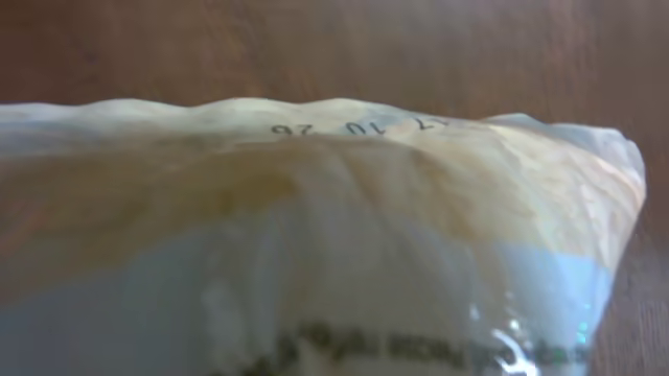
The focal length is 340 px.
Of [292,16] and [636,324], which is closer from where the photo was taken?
[292,16]

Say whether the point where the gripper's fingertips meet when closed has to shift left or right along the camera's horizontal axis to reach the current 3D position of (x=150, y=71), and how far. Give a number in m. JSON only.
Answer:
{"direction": "left", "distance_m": 0.050}

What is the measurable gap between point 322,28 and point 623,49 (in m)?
0.09

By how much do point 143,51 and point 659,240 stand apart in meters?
0.18

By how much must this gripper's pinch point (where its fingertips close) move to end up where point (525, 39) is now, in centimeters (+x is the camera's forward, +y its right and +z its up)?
(0.4, 5.7, 7.8)

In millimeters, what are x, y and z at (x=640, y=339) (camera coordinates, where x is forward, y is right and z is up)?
(135, 124, -61)

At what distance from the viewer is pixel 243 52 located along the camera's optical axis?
9.3cm

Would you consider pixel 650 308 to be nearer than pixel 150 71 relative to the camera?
No

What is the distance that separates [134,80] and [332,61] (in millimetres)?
55

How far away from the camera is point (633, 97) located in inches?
4.18

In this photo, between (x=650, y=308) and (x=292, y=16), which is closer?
(x=292, y=16)

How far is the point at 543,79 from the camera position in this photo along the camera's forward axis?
102 mm

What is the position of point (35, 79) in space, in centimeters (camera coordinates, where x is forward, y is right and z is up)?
(9.1, -8.0, 2.9)

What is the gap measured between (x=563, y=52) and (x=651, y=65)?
29 mm

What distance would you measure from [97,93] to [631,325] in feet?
0.67

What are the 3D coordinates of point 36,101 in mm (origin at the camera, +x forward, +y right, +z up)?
(92, -81, 23)

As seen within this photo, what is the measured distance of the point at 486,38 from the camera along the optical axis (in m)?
0.10

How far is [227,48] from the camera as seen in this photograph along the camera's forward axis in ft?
0.30

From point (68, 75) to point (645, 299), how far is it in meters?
0.21

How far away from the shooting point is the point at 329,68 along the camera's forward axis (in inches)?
3.79

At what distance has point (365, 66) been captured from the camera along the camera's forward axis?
0.10 meters

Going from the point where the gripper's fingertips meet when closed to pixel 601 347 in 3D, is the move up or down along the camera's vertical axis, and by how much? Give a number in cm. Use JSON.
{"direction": "down", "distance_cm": 2.9}

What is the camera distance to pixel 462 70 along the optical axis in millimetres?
99

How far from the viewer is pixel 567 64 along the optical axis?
101 millimetres

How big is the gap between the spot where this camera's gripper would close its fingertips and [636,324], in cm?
12.7
